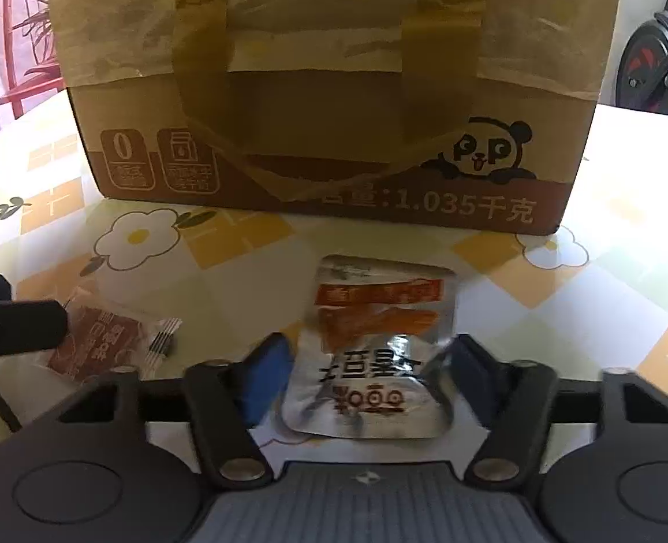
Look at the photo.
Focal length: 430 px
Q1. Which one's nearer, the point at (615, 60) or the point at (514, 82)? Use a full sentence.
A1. Between the point at (615, 60) and the point at (514, 82), the one closer to the camera is the point at (514, 82).

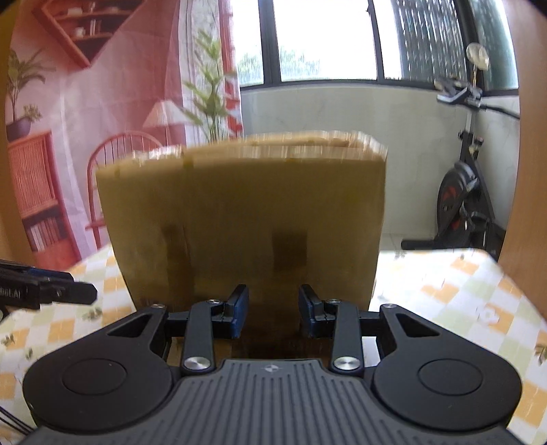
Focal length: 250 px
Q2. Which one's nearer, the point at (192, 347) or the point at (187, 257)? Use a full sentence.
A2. Between the point at (192, 347) and the point at (187, 257), the one closer to the camera is the point at (192, 347).

